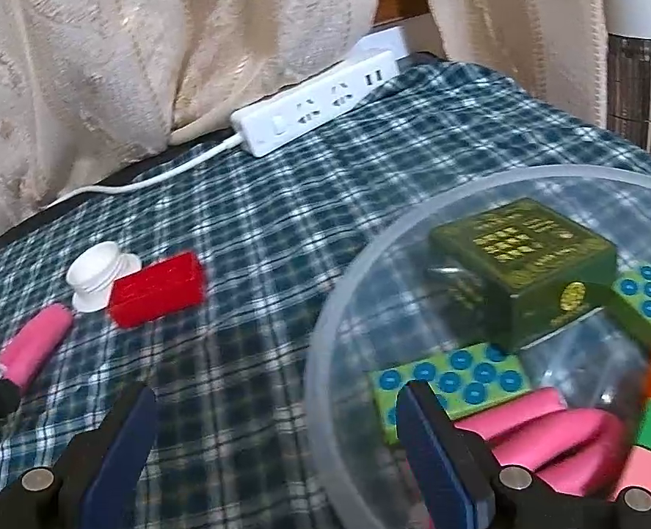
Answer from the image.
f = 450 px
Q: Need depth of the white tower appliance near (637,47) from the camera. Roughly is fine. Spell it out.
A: Forty-one centimetres.
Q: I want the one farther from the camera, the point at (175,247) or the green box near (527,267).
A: The point at (175,247).
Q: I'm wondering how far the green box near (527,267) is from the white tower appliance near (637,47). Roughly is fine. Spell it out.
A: Forty-eight centimetres.
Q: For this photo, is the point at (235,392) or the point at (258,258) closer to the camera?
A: The point at (235,392).
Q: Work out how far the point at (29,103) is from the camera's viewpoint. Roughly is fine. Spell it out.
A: Forty-one centimetres.
